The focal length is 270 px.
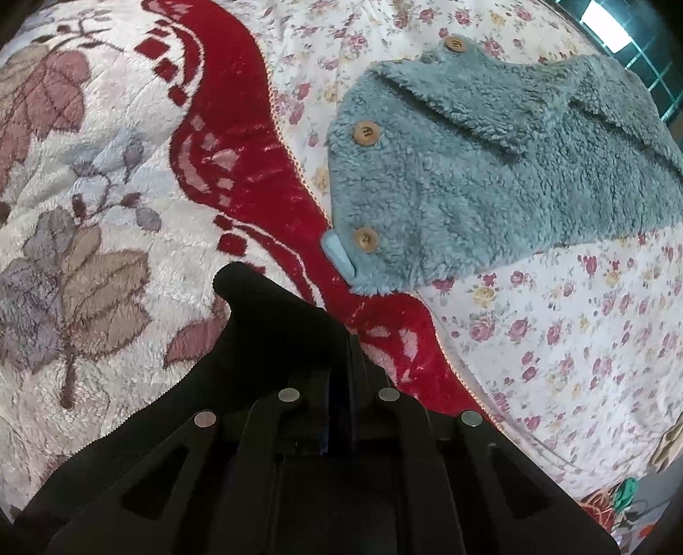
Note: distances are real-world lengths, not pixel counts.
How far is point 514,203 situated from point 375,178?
0.486 ft

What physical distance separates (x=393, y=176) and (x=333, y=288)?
12.7 cm

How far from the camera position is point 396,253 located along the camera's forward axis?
264 millimetres

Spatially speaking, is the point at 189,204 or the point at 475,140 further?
the point at 475,140

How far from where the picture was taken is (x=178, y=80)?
0.521ft

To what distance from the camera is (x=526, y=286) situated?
0.843 ft

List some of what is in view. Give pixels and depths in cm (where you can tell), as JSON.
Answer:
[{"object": "teal fleece jacket", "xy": [469, 169], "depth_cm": 23.6}, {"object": "black pants", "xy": [273, 326]}, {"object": "floral sheet", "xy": [578, 322]}]

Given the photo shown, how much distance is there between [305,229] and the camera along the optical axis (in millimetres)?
262

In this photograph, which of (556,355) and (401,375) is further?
(556,355)

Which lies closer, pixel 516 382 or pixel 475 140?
pixel 475 140

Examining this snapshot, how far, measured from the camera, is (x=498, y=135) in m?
0.216

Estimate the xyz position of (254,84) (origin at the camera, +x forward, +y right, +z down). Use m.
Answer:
(0.231, -0.095, -0.215)

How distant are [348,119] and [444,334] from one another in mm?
261

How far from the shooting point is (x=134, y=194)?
0.531 ft

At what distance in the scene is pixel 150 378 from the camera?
107 millimetres

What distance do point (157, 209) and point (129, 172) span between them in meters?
0.053

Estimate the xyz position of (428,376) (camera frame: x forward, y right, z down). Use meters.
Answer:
(0.249, 0.088, 0.099)

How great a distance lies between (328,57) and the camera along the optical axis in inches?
10.15
